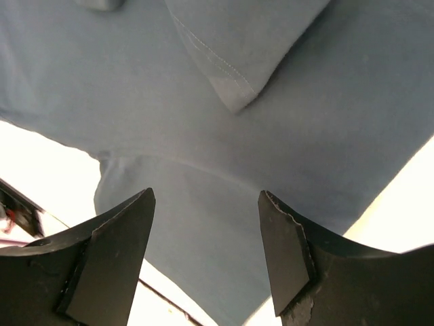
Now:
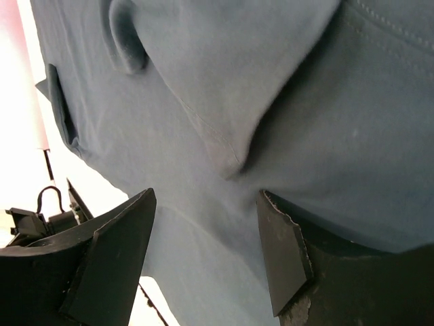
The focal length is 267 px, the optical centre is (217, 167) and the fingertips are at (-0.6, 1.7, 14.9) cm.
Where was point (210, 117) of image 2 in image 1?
[227, 51]
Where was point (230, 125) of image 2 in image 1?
[252, 57]
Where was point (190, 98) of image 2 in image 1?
[207, 31]
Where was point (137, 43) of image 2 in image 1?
out of view
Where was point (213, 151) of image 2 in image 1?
[220, 87]
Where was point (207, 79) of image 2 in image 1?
[232, 12]
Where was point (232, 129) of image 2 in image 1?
[252, 60]
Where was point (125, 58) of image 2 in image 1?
out of view
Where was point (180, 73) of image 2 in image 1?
[200, 6]
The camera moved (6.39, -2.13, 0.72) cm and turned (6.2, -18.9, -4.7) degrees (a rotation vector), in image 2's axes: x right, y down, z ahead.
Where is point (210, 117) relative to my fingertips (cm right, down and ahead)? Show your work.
In image 1: (227, 51)
Lens distortion: small
Corrected for the turn = (227, 51) rotated by (-6.2, 18.9, 4.7) degrees = (326, 82)
Disparity in x = 326 - 210 = 116 px
Pixels from centre = 326 - 217 = 109 px
Depth = (focal length * move right - pixels from centre * move ahead) / disparity = (267 * 6.39 - 109 * 0.72) / 116 = (1706.13 - 78.48) / 116 = 1627.65 / 116 = 14.0 cm
Right of the camera = (x - centre x) * depth / focal length = (210 - 217) * 14.0 / 267 = -0.4 cm
Down from the camera = (y - centre y) * depth / focal length = (117 - 167) * 14.0 / 267 = -2.6 cm
From the fingertips = (right, down, depth) - fingertips = (-0.4, -2.6, 14.0) - (-0.6, 1.7, 14.9) = (0.2, -4.3, -0.9) cm
Between the fingers? no
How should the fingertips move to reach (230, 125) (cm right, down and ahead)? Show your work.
In image 1: (252, 57)
Lens distortion: small
Corrected for the turn = (252, 57) rotated by (-6.2, 18.9, 4.7) degrees = (355, 87)
Disparity in x = 355 - 230 = 125 px
Pixels from centre = 355 - 217 = 138 px
Depth = (focal length * move right - pixels from centre * move ahead) / disparity = (267 * 6.39 - 138 * 0.72) / 125 = (1706.13 - 99.36) / 125 = 1606.77 / 125 = 12.9 cm
Right of the camera = (x - centre x) * depth / focal length = (230 - 217) * 12.9 / 267 = 0.6 cm
Down from the camera = (y - centre y) * depth / focal length = (125 - 167) * 12.9 / 267 = -2.0 cm
From the fingertips = (right, down, depth) - fingertips = (0.6, -2.0, 12.9) - (-0.6, 1.7, 14.9) = (1.2, -3.7, -2.0) cm
Between the fingers? no
